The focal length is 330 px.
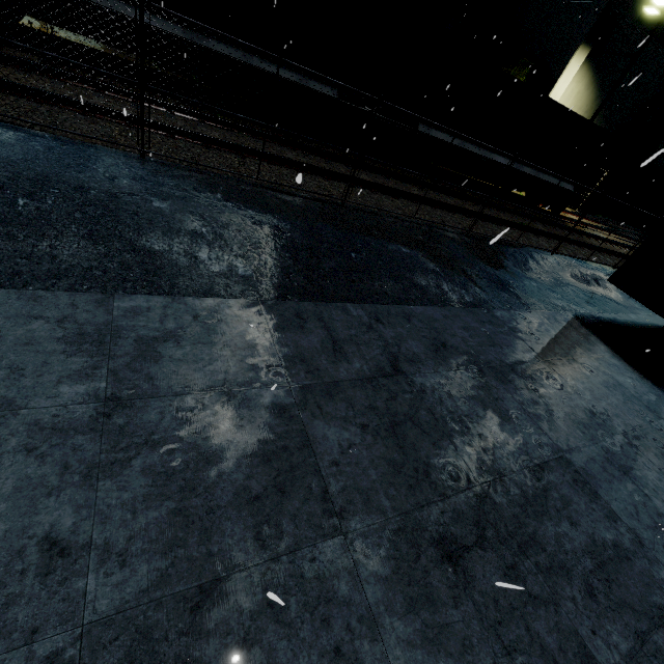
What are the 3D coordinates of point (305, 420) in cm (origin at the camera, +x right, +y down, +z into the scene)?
(-22, 73, 275)

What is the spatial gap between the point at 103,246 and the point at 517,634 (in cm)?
547

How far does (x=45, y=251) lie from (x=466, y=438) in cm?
510

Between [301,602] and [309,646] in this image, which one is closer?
[309,646]

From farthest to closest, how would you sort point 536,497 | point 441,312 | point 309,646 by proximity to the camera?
point 441,312
point 536,497
point 309,646

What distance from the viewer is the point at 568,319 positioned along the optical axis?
22.1ft

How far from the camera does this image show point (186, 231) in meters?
4.86

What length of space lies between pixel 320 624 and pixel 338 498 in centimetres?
69

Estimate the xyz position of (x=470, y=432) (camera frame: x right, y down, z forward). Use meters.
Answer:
(1.38, 0.99, 3.30)

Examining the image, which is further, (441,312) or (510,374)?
(441,312)

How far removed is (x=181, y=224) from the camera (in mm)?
4883

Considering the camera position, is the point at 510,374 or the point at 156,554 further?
the point at 510,374

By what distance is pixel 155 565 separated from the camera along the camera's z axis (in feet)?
5.73

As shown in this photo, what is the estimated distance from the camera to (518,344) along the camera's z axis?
5.10 m

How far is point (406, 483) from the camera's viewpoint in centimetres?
261

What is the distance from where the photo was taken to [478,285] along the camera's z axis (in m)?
7.81

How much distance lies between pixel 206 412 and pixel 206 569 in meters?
1.01

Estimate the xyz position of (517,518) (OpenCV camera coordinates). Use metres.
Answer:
(1.52, 1.52, 2.72)

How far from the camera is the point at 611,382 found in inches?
205

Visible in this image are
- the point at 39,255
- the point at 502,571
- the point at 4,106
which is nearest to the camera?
the point at 502,571

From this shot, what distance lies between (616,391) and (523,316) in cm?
175

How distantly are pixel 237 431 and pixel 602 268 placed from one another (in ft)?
50.7

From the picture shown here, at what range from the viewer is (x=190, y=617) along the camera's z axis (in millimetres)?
1642
